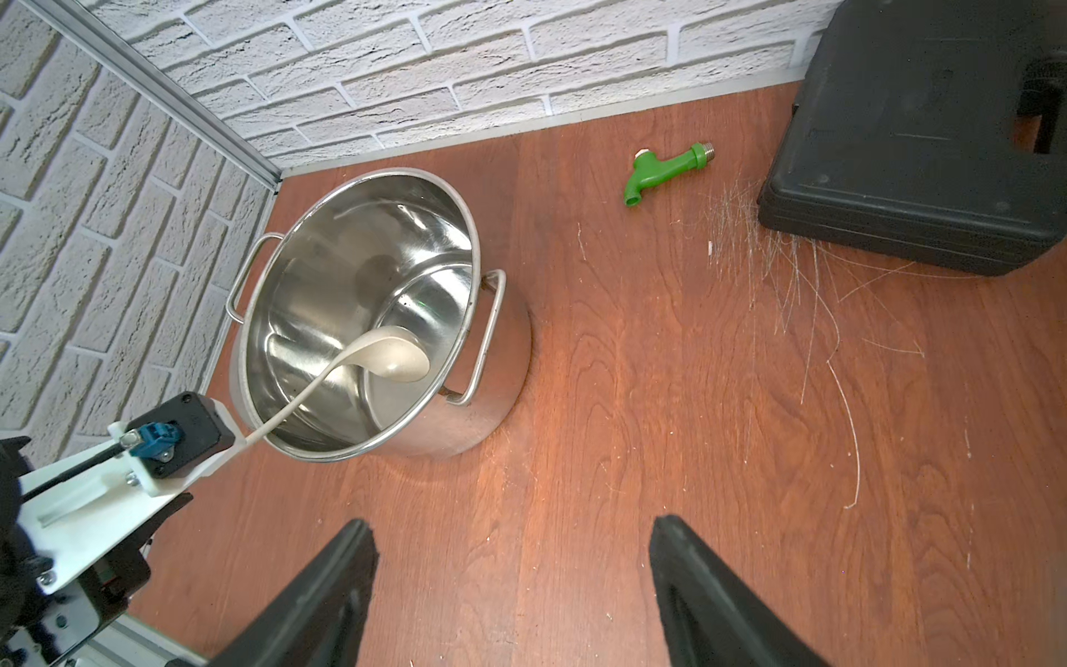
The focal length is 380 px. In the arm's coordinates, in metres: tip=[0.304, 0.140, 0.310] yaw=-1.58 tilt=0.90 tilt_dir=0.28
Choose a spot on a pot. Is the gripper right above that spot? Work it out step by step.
Pot: at (496, 398)
Spot straight below the gripper: (621, 504)
Error right in the image ≈ -0.111 m
Error up in the image ≈ 0.092 m
Image right, in the arm's axes = (cos(yaw), sin(yaw)) = (cos(-1.58), sin(-1.58)) = (-0.009, -1.000)
Image up, in the arm's axes = (-sin(yaw), cos(yaw)) = (1.000, -0.009)
Move = error right × image right + error up × image up = -0.111 × (-0.009, -1.000) + 0.092 × (1.000, -0.009) = (0.093, 0.110) m
Goal = tip + move = (0.304, 0.140) + (0.093, 0.110) = (0.397, 0.250) m
Length of the move = √(0.093² + 0.110²) = 0.144 m
Lined up (within 0.02 m)? 0.144 ≥ 0.02, so no
